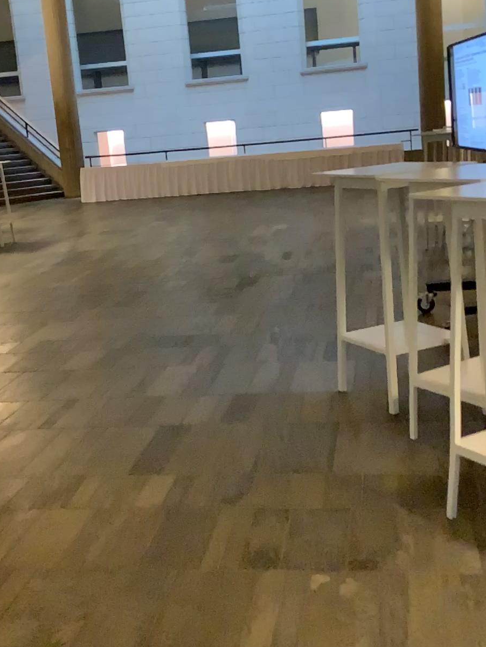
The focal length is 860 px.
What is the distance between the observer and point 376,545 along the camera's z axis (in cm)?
302

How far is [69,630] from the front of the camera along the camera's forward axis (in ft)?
8.72

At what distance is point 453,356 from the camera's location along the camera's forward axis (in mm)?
3535

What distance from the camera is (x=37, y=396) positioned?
4914 mm

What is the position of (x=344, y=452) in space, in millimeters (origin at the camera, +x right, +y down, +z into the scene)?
(445, 563, 3824)

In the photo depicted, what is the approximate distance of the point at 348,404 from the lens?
443cm

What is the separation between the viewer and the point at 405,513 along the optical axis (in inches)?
127

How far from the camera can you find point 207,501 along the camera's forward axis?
3.46m

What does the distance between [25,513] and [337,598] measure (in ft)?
4.53

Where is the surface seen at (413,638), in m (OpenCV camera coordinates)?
(0.47, 0.87, 2.48)

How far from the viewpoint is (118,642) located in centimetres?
258

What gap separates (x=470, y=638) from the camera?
2458 mm

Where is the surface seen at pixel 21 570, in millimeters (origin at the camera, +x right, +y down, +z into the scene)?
(-764, 847, 3036)
